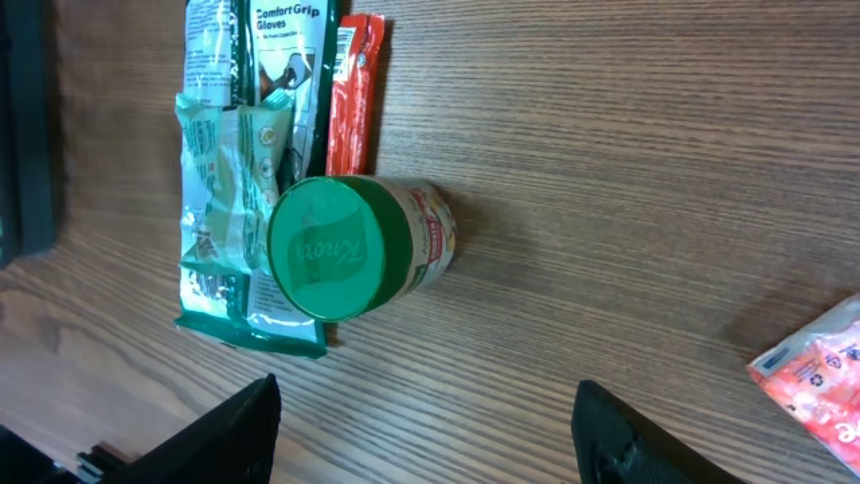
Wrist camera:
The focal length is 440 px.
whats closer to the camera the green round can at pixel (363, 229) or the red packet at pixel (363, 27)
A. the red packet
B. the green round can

B

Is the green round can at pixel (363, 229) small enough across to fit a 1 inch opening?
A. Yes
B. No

B

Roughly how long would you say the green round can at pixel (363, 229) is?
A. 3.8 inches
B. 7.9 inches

A

